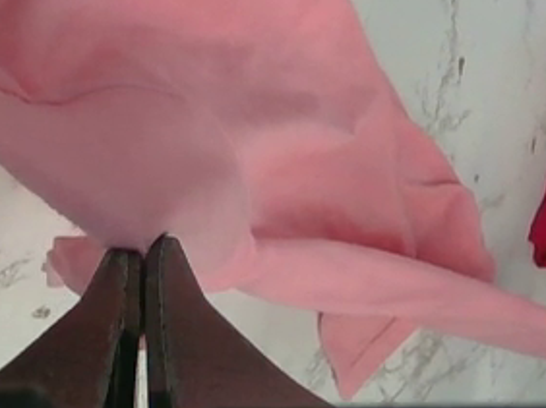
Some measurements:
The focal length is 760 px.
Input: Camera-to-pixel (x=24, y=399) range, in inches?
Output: About 1.4 inches from the camera.
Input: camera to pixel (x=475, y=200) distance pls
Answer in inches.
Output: Depth: 25.3 inches.
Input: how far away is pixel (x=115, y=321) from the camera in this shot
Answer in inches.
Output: Close to 3.8 inches.
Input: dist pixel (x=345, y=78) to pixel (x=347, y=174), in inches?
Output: About 2.6 inches.
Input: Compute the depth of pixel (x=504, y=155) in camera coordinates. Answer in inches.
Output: The camera is 25.9 inches from pixel (x=504, y=155).
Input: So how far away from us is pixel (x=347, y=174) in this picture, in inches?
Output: It's about 20.5 inches away.
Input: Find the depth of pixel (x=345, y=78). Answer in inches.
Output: About 19.8 inches from the camera.
